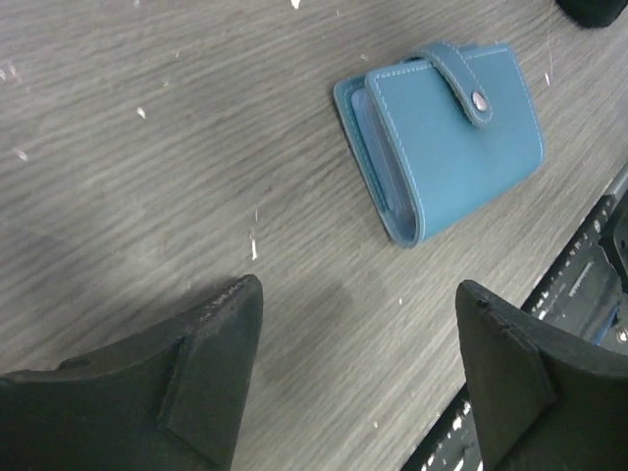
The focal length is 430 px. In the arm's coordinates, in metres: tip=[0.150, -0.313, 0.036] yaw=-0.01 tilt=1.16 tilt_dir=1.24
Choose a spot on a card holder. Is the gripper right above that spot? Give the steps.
Card holder: pixel (436, 112)
Going straight down, the gripper lands at: (323, 291)
Gap right in the image ≈ 0.036 m
Gap up in the image ≈ 0.075 m
Image right, in the arm's axes = (cos(yaw), sin(yaw)) = (cos(-0.01), sin(-0.01)) = (1.000, -0.010)
Image up, in the arm's axes = (-sin(yaw), cos(yaw)) = (0.010, 1.000)
Move = gap right × image right + gap up × image up = 0.036 × (1.000, -0.010) + 0.075 × (0.010, 1.000) = (0.037, 0.075) m
New position = tip + move = (0.150, -0.313) + (0.037, 0.075) = (0.187, -0.238) m
Distance to move = √(0.037² + 0.075²) = 0.084 m
Lined up (within 0.02 m)? 0.084 ≥ 0.02, so no
